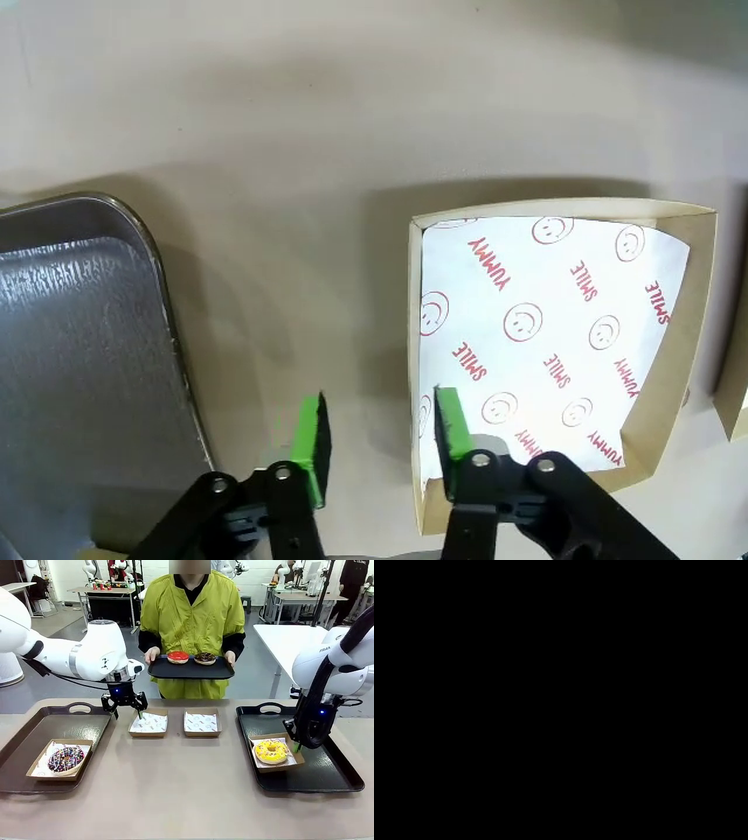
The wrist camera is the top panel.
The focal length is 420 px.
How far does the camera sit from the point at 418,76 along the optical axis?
14.1 centimetres

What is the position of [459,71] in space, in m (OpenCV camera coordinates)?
(0.032, -0.080, 0.141)

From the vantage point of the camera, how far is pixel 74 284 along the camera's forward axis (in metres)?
0.15

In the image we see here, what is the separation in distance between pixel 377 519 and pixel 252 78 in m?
0.22

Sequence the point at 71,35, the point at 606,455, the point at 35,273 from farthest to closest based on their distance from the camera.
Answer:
the point at 606,455 → the point at 35,273 → the point at 71,35

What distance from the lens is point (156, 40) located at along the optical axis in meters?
0.13

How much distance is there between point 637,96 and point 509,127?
6.6 centimetres

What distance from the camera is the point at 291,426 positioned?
0.18 metres

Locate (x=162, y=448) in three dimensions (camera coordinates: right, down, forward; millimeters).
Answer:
(-103, 79, 178)

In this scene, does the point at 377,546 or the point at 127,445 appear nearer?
the point at 127,445

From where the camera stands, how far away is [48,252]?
0.15 metres

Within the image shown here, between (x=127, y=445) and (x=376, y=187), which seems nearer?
(x=376, y=187)

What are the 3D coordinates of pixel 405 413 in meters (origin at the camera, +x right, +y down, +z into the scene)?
(0.014, 0.057, 0.182)

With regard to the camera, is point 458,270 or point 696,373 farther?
point 696,373

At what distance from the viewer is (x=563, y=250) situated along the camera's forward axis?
6.35 inches

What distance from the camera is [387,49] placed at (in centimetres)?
13.7

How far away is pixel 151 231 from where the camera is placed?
15.0 centimetres

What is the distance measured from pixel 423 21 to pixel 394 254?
90 mm

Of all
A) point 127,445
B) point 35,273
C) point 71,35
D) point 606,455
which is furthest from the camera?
point 606,455

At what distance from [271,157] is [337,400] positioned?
103 mm

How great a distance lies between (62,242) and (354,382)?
140 millimetres

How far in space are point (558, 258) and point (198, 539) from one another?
0.16 m

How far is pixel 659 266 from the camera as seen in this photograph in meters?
0.17
